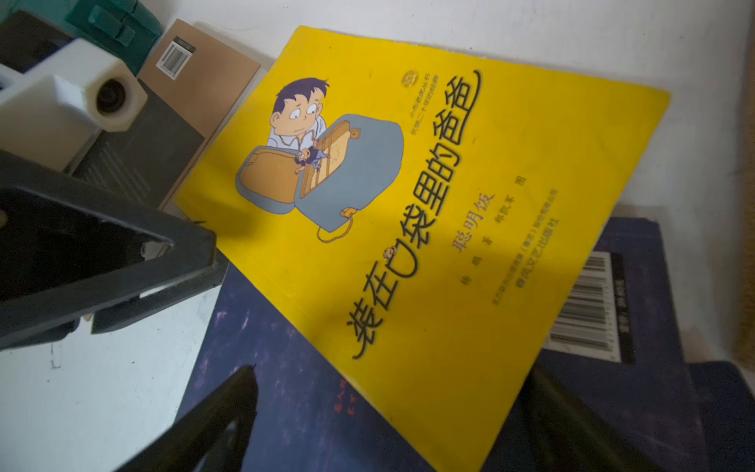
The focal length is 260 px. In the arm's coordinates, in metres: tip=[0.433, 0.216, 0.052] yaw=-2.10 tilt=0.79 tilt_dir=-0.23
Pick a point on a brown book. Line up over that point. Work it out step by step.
Brown book: pixel (196, 69)
Going straight down, the gripper lands at: (390, 377)
Error right in the image ≈ -0.173 m
Error up in the image ≈ 0.203 m
Image right, in the arm's axes = (cos(yaw), sin(yaw)) = (cos(-2.10), sin(-2.10)) = (-0.505, -0.863)
Image up, in the arm's axes = (-sin(yaw), cos(yaw)) = (0.863, -0.505)
Move = error right × image right + error up × image up = -0.173 × (-0.505, -0.863) + 0.203 × (0.863, -0.505) = (0.263, 0.047) m
Goal = tip + move = (0.433, 0.216) + (0.263, 0.047) = (0.696, 0.263) m
Distance to move = √(0.263² + 0.047²) = 0.267 m
Lined up already (within 0.02 m)? 0.267 ≥ 0.02, so no
